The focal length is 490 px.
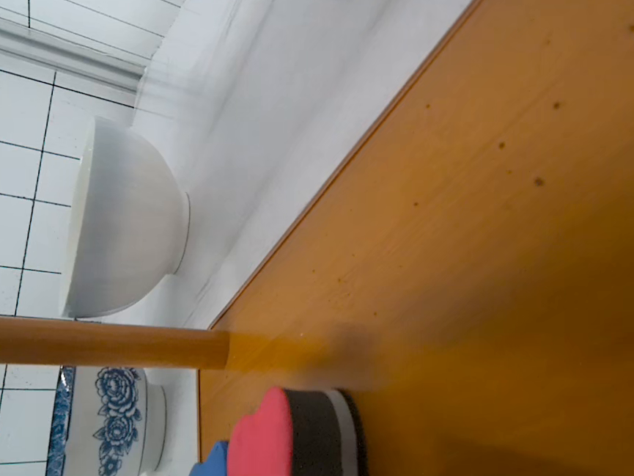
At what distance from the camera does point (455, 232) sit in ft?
0.366

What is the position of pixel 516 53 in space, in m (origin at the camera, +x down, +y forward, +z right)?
(-0.035, 0.101, 0.041)

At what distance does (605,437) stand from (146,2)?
55.5cm

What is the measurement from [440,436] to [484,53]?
78 mm

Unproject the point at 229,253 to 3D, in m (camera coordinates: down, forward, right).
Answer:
(0.007, 0.251, -0.045)

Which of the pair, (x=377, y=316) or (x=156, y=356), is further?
(x=156, y=356)

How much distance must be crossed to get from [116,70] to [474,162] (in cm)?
66.0

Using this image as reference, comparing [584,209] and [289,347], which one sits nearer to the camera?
[584,209]

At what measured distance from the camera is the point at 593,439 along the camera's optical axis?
77mm

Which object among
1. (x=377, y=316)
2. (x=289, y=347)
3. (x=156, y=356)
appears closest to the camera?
(x=377, y=316)

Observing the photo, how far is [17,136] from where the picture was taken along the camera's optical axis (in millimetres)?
621

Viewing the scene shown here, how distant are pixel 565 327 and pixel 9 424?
69.4 centimetres

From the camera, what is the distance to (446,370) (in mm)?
109

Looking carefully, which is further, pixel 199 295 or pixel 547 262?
pixel 199 295

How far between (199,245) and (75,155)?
44.9 cm

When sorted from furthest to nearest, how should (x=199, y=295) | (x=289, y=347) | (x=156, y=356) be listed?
1. (x=199, y=295)
2. (x=156, y=356)
3. (x=289, y=347)

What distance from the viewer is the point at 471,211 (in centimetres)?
10.8

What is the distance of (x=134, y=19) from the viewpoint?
1.797 feet

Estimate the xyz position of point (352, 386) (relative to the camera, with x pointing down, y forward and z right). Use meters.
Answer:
(0.038, 0.135, 0.010)

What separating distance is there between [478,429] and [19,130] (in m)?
0.685

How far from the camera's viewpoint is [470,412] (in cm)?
10.1

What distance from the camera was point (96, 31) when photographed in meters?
0.585

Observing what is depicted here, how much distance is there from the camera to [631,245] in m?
0.076
